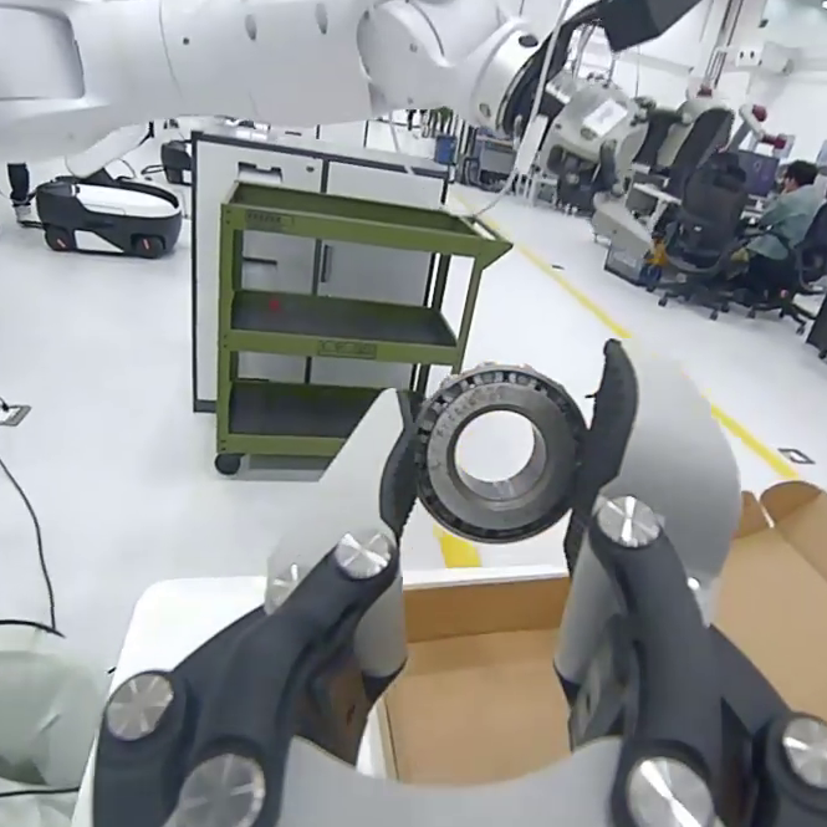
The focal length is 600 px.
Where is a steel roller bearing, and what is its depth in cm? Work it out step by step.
Position in the image: (517, 506)
Edges: (478, 540), (514, 367)
Span in pixels = sqrt((514 - 478)**2 + (540 - 367)**2) = 177 px
True span ~ 3.7 cm
Distance = focal length * true span / span in pixels = 600 * 3.7 / 177 = 12.5 cm
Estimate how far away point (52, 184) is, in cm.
304.5
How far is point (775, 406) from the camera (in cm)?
277.1
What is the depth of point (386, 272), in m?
1.837
